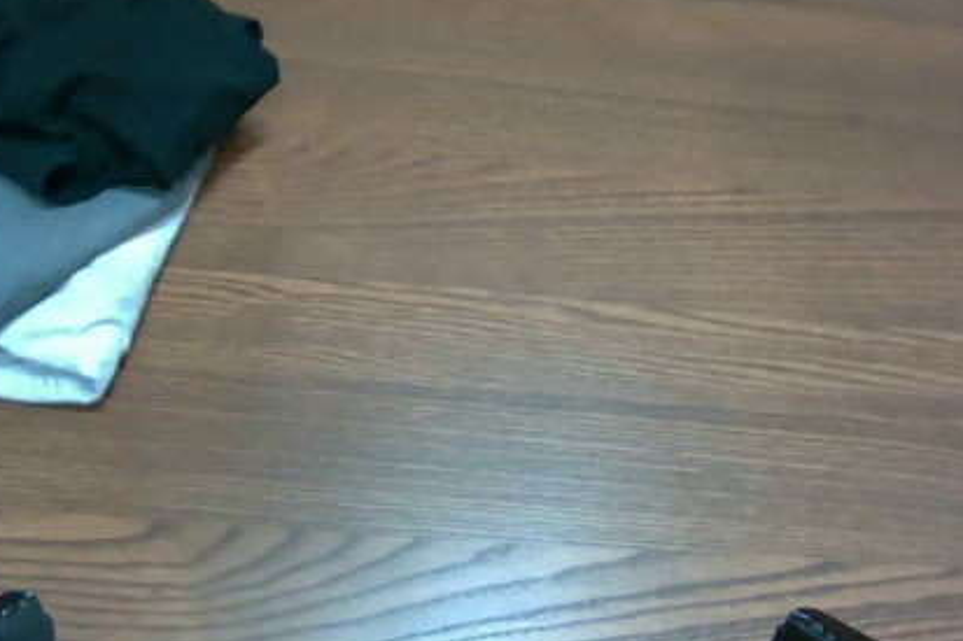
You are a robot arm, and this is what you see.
sideways and up-down end effector shift to the black soft-fabric garment @ 89,73: left 173 mm / up 37 mm
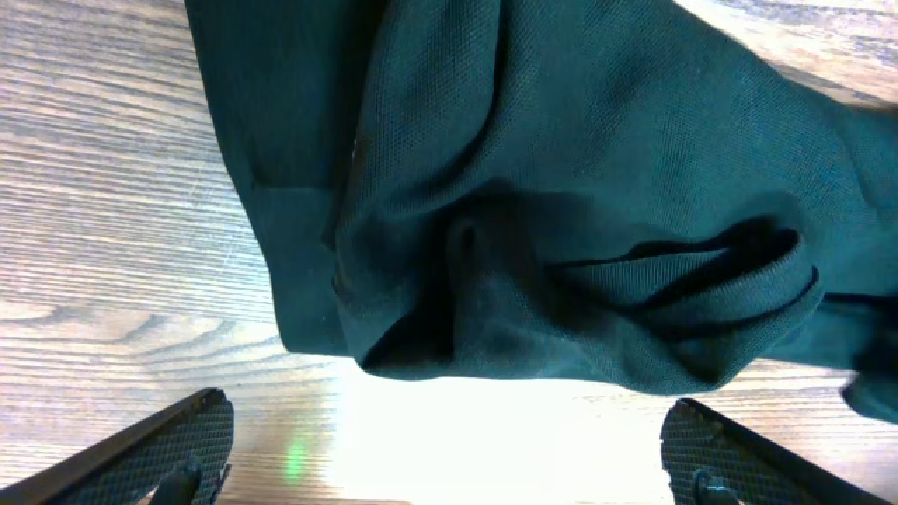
sideways and up-down end effector shift to the black soft-fabric garment @ 556,197: right 38 mm / up 19 mm
